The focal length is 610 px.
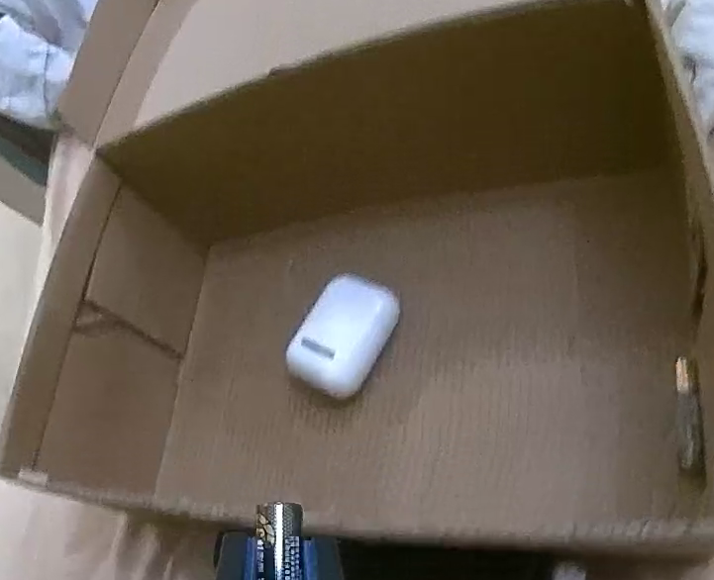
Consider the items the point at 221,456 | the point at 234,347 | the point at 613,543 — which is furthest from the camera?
the point at 234,347

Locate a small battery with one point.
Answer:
(689, 416)

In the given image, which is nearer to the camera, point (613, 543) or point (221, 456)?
point (613, 543)

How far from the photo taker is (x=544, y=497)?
218 mm

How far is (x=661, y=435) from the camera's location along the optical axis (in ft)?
0.685

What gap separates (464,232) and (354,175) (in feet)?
0.202

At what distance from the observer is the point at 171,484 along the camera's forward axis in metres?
0.304

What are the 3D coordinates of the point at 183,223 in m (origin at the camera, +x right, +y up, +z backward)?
(-0.103, 0.042, -0.357)

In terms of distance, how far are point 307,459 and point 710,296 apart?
0.188 m

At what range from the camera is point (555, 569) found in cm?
17.1

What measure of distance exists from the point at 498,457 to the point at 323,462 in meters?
0.082

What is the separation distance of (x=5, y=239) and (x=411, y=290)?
1.832 meters

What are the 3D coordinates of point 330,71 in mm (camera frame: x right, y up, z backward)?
(-9, 92, -245)

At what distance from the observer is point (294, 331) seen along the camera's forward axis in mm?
314

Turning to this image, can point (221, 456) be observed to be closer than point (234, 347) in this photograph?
Yes

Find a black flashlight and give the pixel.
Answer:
[443,574]

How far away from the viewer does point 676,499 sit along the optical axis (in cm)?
19.4

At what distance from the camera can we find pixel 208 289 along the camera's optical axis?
36.0 centimetres

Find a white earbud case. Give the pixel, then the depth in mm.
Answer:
(344, 336), 272 mm

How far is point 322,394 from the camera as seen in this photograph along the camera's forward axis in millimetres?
288
